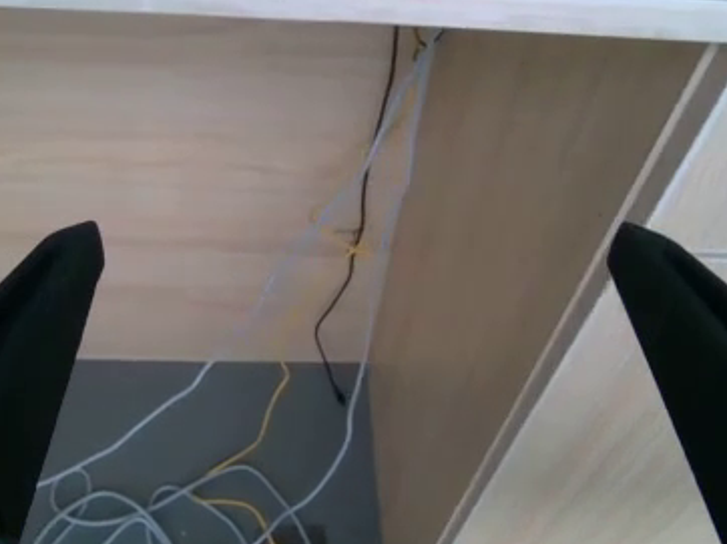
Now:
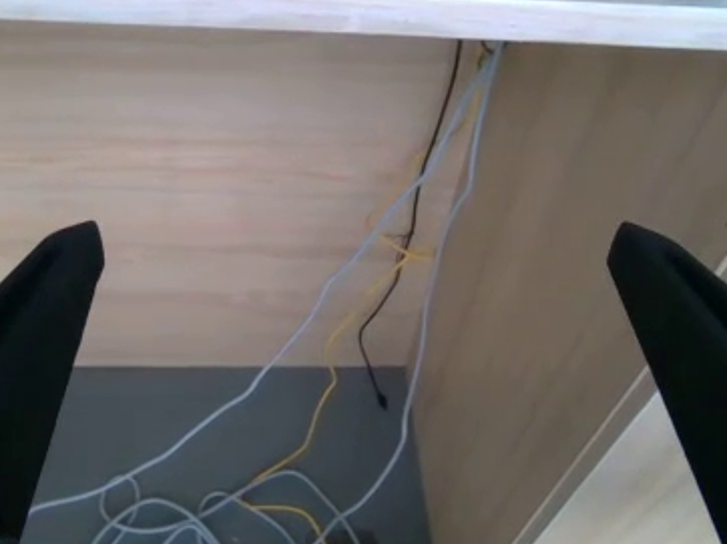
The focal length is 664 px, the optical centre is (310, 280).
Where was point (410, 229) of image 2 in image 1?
[360, 225]
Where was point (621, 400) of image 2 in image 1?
[522, 392]
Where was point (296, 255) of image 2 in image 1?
[247, 250]
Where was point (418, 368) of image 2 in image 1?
[365, 363]
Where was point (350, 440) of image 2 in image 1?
[305, 436]
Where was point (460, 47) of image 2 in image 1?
[396, 39]
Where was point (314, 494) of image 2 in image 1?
[265, 489]
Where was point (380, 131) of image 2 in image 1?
[322, 125]
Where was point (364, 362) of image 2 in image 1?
[321, 358]
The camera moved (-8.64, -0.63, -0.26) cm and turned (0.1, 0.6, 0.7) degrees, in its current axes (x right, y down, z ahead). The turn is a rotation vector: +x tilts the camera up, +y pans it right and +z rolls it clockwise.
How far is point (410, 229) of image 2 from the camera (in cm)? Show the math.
Same point in image 1: (360, 225)
Lens distortion: small
Corrected for the turn = (360, 225) rotated by (-0.1, -0.6, -0.7) degrees = (352, 226)
Disparity in x = 352 - 410 = -58 px
Pixels from centre = 352 - 310 = 42 px
Depth = (focal length * move right - pixels from centre * move ahead) / disparity = (664 * (-8.64) - 42 * (-0.26)) / (-58) = (-5736.96 - (-10.92)) / (-58) = -5726.04 / (-58) = 98.7 cm
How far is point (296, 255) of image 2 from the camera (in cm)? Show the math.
Same point in image 1: (247, 250)
Lens distortion: small
Corrected for the turn = (247, 250) rotated by (-0.1, -0.6, -0.7) degrees = (240, 252)
Disparity in x = 240 - 296 = -56 px
Pixels from centre = 240 - 310 = -70 px
Depth = (focal length * move right - pixels from centre * move ahead) / disparity = (664 * (-8.64) - (-70) * (-0.26)) / (-56) = (-5736.96 - 18.2) / (-56) = -5755.16 / (-56) = 102.8 cm
